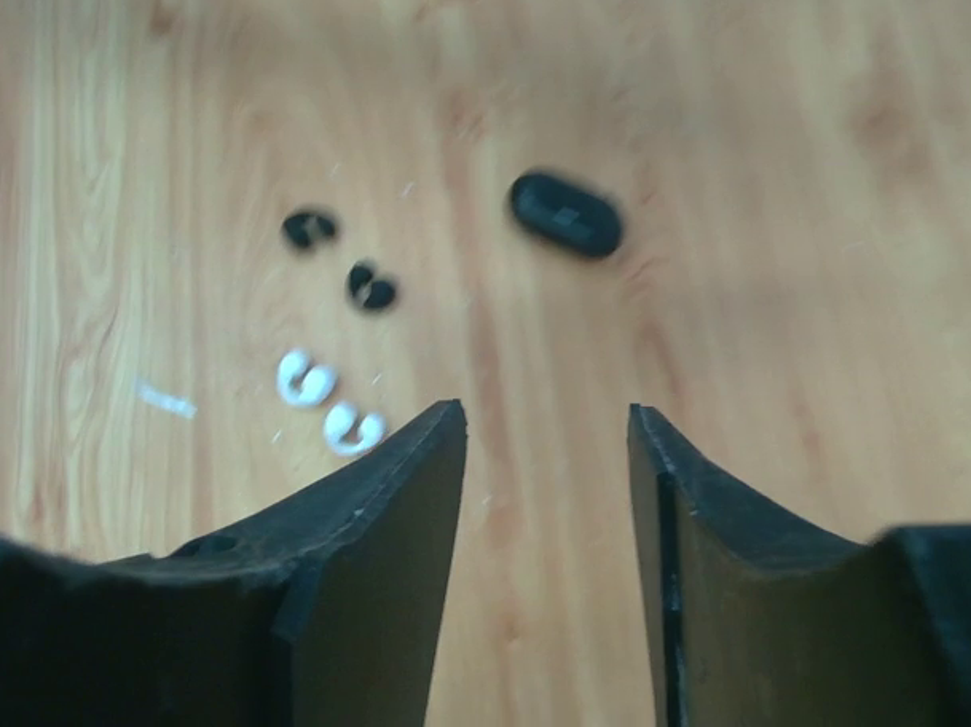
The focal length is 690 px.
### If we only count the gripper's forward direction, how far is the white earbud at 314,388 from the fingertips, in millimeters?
112mm.

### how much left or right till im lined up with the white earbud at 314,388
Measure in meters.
Left 0.120m.

